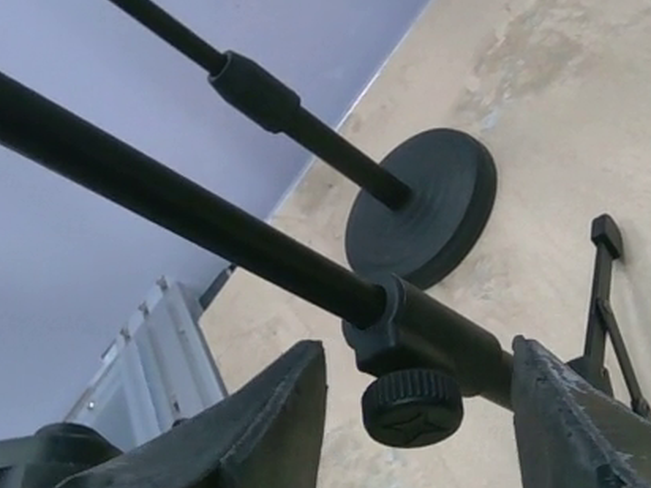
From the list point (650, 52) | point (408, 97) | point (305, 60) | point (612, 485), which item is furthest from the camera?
point (305, 60)

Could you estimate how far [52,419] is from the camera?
664 mm

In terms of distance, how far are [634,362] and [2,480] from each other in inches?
11.02

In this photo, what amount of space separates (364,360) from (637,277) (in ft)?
0.593

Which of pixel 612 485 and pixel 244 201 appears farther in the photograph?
pixel 244 201

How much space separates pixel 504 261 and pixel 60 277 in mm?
406

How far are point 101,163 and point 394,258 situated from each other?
28.3cm

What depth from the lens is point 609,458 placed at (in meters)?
0.077

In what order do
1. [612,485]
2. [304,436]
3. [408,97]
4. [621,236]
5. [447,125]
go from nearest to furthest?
[612,485], [304,436], [621,236], [447,125], [408,97]

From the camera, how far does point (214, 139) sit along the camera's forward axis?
0.594 metres

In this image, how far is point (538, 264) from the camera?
33.1cm

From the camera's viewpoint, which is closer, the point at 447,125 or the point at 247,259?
the point at 247,259

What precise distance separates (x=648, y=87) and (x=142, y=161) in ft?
0.933

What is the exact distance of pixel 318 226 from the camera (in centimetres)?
50.5

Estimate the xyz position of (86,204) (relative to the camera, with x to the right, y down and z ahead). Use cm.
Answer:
(-19.0, -3.1, 58.7)

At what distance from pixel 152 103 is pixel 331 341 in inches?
10.20

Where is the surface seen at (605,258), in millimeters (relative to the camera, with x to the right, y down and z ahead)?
(125, 6, 293)

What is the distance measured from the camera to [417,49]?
0.516 metres

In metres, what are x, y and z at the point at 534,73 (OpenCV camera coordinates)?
(0.125, -0.102, 0.400)

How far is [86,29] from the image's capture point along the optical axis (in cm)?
53.0

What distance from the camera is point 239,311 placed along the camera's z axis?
53.6 cm

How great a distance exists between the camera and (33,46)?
525 mm

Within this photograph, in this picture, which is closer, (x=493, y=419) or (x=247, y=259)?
(x=247, y=259)
